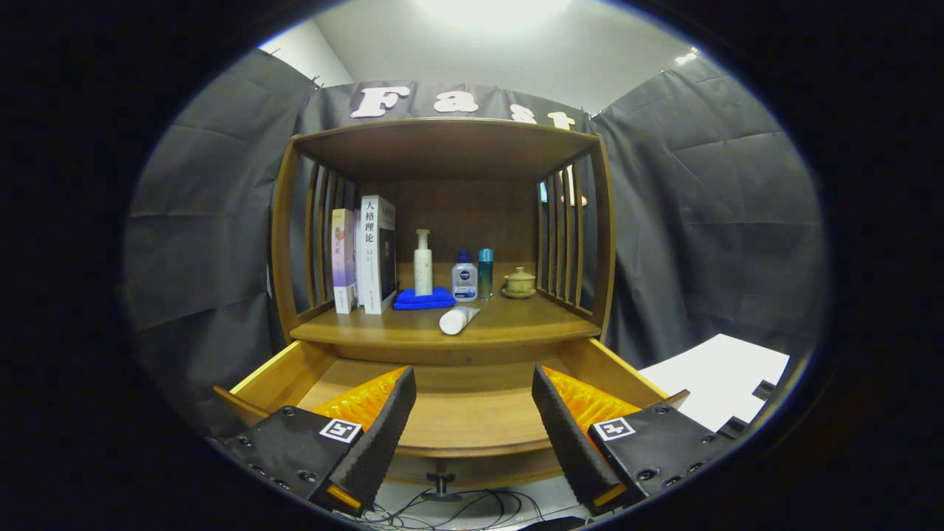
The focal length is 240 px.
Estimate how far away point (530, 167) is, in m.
0.52
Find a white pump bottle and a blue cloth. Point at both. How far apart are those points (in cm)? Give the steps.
White pump bottle: at (421, 255), depth ≈ 55.6 cm
Blue cloth: at (440, 299), depth ≈ 52.1 cm
Gap in the image plane ≈ 12.6 cm
Depth gap = 55.6 − 52.1 = 3.5 cm
Straight-line distance = √(gap in the image plane² + depth gap²) = √(12.6² + 3.5²) = 13.1 cm
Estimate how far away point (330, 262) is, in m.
0.47
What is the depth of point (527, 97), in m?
1.21
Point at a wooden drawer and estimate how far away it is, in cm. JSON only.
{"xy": [473, 434], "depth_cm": 25.7}
